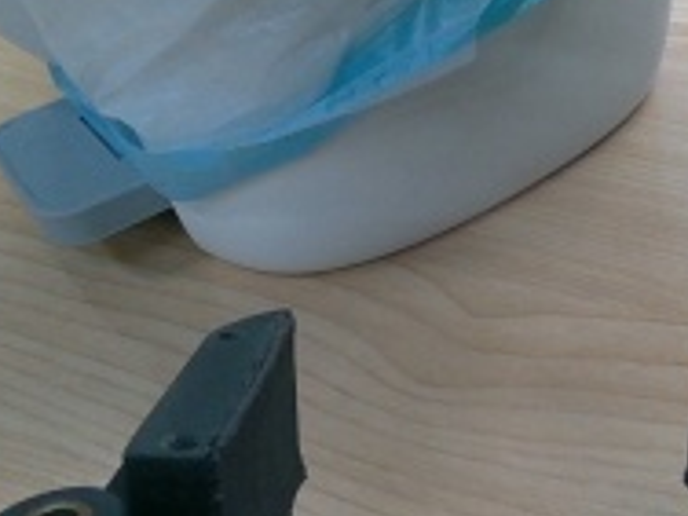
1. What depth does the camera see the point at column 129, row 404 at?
Approximately 20.2 cm
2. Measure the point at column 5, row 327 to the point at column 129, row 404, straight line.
Approximately 5.4 cm
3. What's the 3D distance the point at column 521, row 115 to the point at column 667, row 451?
Approximately 9.5 cm
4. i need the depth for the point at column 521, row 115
Approximately 21.0 cm
